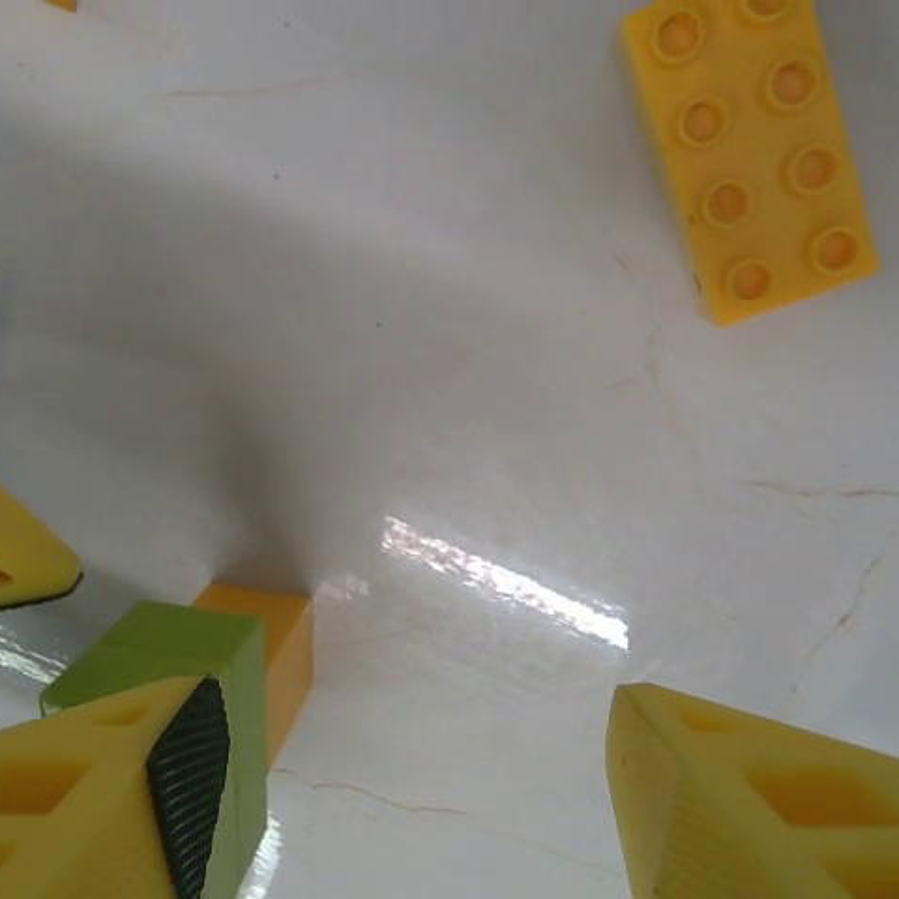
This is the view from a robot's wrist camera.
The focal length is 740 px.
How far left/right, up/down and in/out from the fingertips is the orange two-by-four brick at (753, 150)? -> Shift 2.6 inches to the right, 2.4 inches up and 3.3 inches forward.
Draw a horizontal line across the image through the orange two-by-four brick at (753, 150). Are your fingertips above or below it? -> In the image, the fingertips are below the orange two-by-four brick at (753, 150).
